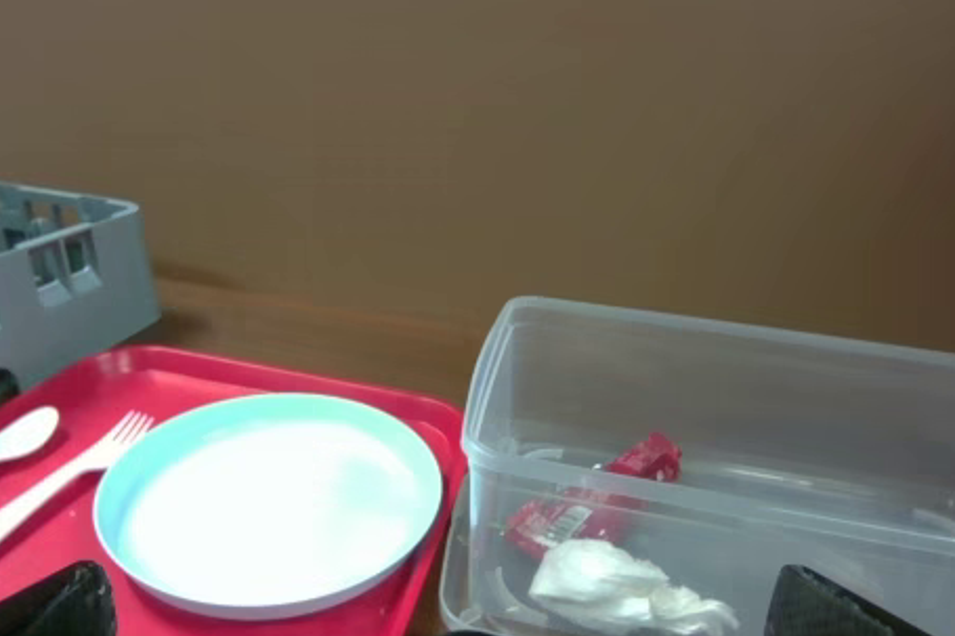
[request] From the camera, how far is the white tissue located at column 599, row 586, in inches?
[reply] 11.6 in
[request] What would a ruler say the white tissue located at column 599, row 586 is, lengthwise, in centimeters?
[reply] 7.1 cm
